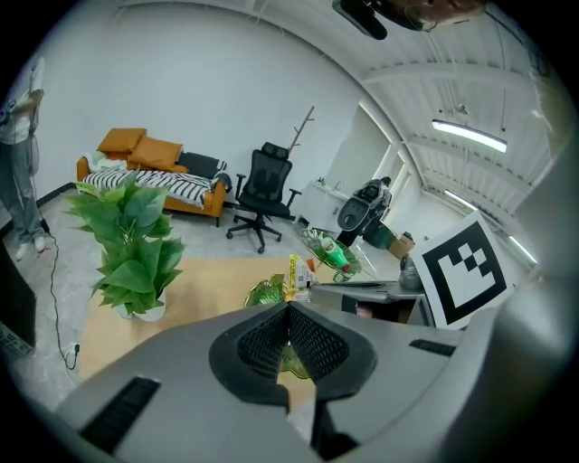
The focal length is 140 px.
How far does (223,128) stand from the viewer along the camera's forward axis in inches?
54.06

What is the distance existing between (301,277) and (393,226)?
5393 mm

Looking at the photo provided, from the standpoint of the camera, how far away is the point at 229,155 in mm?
1582

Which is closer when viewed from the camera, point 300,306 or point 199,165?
point 300,306

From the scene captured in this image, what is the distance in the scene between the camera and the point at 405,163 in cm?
304.7

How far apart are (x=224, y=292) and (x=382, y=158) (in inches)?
152.73

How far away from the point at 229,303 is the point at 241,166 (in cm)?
182.4

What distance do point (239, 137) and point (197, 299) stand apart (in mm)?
1898

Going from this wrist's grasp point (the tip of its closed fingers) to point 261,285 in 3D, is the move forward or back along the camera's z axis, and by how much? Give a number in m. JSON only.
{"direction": "forward", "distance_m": 0.148}

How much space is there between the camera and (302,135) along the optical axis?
5.755 feet

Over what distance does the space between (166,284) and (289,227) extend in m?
2.015

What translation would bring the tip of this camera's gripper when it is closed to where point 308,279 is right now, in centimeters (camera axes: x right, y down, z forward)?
(2.1, 1.1, 7.1)

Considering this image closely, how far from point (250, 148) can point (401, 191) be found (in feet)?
15.495

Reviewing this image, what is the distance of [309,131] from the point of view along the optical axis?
176.1 cm

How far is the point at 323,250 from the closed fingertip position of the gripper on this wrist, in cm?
21.5

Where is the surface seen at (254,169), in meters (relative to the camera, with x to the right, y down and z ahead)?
(-0.395, -0.763, 1.529)

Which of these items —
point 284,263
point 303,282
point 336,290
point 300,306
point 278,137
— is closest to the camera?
point 300,306

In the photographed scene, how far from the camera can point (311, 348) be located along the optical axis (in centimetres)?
7.4

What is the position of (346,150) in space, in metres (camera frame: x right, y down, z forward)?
(1.087, -1.517, 2.171)

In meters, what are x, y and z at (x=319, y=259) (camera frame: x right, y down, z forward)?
(0.069, 0.056, 0.287)

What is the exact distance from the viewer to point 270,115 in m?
1.478

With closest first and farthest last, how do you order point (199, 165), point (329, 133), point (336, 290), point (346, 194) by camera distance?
point (336, 290) → point (199, 165) → point (329, 133) → point (346, 194)

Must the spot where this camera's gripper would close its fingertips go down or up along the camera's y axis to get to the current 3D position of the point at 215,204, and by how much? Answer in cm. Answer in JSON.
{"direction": "up", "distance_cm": 33.3}

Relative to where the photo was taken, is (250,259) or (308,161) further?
(308,161)

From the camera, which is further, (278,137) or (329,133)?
(329,133)

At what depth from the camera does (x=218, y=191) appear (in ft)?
3.893

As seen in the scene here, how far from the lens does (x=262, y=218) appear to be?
1.518 m
